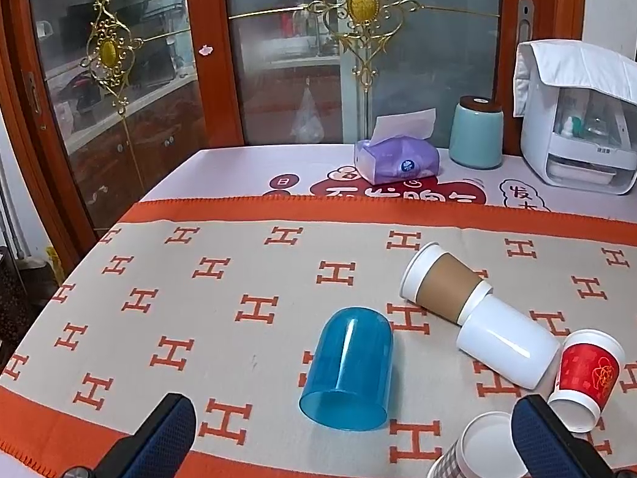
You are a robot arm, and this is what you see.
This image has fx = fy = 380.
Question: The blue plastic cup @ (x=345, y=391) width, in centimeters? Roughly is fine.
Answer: Something like 7 cm.

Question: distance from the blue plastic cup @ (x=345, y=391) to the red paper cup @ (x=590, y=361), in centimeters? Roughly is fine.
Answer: Estimated: 22 cm.

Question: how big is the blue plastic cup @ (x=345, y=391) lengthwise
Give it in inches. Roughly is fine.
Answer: 4 in.

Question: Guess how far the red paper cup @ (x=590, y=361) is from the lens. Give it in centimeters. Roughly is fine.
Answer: Depth: 28 cm.

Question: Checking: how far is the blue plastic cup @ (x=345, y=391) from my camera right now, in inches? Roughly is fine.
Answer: Close to 11 in.

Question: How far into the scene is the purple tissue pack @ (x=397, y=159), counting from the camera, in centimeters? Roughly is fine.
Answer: It's 63 cm away.

